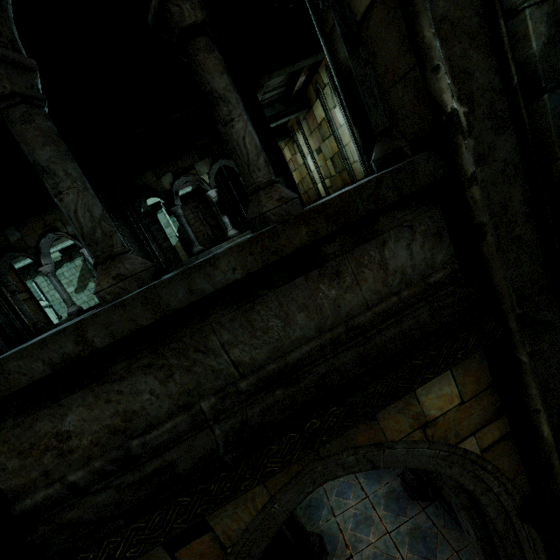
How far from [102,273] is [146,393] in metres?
0.68

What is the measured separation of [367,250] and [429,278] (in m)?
0.44

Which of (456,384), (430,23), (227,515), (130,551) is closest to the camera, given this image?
(430,23)

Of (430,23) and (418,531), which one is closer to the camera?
(430,23)

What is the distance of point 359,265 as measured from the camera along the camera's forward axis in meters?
1.64

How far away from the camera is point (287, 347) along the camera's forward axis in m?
1.62

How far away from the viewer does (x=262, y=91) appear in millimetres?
8094

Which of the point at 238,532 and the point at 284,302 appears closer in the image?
the point at 284,302

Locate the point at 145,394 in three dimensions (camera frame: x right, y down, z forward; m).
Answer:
(-0.72, 0.61, 1.49)

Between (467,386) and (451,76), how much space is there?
6.18 feet

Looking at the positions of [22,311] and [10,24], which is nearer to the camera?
[10,24]

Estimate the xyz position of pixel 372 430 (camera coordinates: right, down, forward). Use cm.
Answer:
(60, 98, 183)

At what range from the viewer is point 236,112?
1556 millimetres

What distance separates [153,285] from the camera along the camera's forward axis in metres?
1.31

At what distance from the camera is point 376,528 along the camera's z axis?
5.48 m

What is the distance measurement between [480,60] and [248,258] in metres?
1.49

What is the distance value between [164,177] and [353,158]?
20.6ft

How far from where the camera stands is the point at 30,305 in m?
6.68

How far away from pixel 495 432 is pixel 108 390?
8.53ft

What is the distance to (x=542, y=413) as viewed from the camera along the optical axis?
172cm

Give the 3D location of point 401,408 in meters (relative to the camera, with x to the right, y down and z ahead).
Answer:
(0.80, 0.85, 1.86)

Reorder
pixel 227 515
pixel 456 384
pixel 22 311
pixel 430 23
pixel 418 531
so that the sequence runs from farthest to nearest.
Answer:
pixel 22 311, pixel 418 531, pixel 456 384, pixel 227 515, pixel 430 23

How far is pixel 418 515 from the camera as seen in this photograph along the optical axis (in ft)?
17.6
